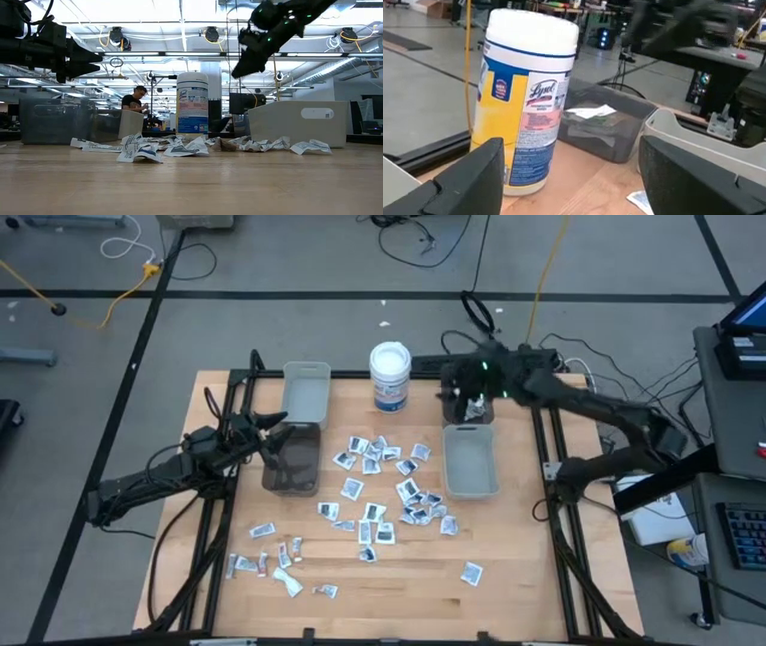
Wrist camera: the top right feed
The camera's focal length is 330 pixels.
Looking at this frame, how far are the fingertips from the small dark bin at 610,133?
42.9 centimeters
